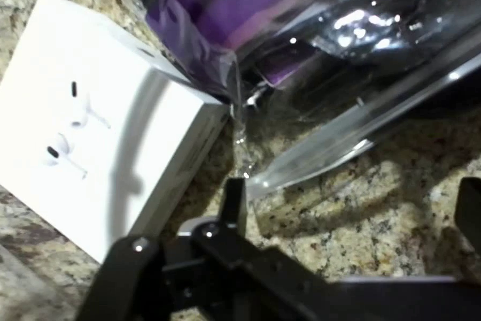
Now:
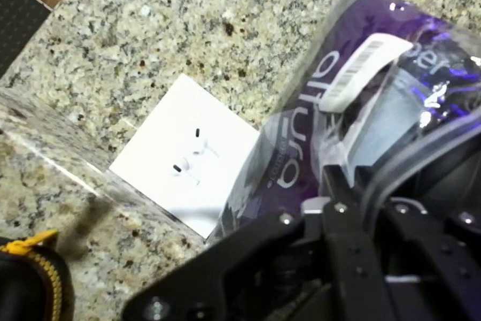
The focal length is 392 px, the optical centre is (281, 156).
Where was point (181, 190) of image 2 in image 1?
[63, 188]
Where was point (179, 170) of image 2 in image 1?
[56, 155]
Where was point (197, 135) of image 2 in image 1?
[74, 93]
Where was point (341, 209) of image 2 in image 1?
on the gripper
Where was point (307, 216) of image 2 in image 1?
on the gripper
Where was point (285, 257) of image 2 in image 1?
on the gripper
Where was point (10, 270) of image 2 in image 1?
out of view
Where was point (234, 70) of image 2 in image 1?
out of view
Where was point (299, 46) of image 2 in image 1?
out of view
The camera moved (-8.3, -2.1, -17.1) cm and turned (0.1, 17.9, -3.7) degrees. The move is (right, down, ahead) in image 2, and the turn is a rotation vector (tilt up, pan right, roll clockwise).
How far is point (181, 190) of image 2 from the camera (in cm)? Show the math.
Same point in image 1: (63, 188)
Lens distortion: small
Without the rotation = (63, 188) rotated by (-0.1, -17.9, 3.7) degrees = (-141, 175)
Parallax in x = -141 − 181 = -322 px
Pixels from centre = -141 − 281 = -422 px
Depth = (focal length × move right − pixels from centre × move ahead) ÷ parallax = (392 × (-8.3) − (-422) × (-17.1)) ÷ (-322) = (-3253.6 − 7216.2) ÷ (-322) = -10469.8 ÷ (-322) = 32.5 cm
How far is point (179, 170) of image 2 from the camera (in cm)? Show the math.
Same point in image 1: (56, 155)
Lens distortion: small
Without the rotation = (56, 155) rotated by (-0.1, -17.9, 3.7) degrees = (-150, 132)
Parallax in x = -150 − 179 = -329 px
Pixels from centre = -150 − 281 = -431 px
Depth = (focal length × move right − pixels from centre × move ahead) ÷ parallax = (392 × (-8.3) − (-431) × (-17.1)) ÷ (-329) = (-3253.6 − 7370.1) ÷ (-329) = -10623.7 ÷ (-329) = 32.3 cm
